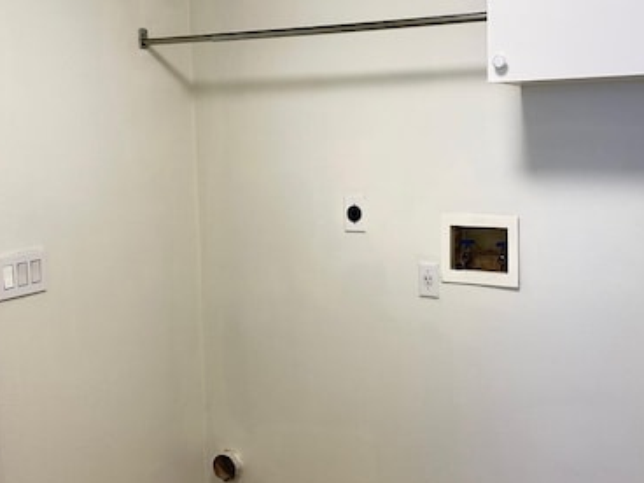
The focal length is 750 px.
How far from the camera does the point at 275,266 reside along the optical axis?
2.65 m

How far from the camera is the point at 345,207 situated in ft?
8.15

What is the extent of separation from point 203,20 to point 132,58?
1.07 feet

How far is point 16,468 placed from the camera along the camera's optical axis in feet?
7.32

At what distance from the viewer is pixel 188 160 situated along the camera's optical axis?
2737 millimetres

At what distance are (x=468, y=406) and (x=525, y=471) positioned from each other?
26cm

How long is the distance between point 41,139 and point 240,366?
1.07 m

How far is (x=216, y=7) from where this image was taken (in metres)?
2.63

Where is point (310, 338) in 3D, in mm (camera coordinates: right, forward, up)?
(-35, 2617, -333)

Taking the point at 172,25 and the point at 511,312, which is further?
the point at 172,25

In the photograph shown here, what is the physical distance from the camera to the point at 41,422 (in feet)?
7.52

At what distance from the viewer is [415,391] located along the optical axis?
244cm

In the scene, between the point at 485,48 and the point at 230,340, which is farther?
the point at 230,340

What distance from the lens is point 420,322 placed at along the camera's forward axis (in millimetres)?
2397

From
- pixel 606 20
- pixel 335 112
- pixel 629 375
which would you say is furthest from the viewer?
pixel 335 112

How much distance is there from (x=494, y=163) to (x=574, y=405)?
755mm

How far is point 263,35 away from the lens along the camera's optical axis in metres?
2.26

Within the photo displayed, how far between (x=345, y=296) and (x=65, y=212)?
2.98ft

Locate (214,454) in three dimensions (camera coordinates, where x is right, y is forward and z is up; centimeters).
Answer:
(-40, 291, -79)

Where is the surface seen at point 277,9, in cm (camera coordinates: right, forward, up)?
(-15, 252, 79)

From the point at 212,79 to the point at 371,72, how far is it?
629 mm

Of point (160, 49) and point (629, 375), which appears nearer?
point (629, 375)

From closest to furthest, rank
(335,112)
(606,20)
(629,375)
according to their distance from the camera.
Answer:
(606,20)
(629,375)
(335,112)
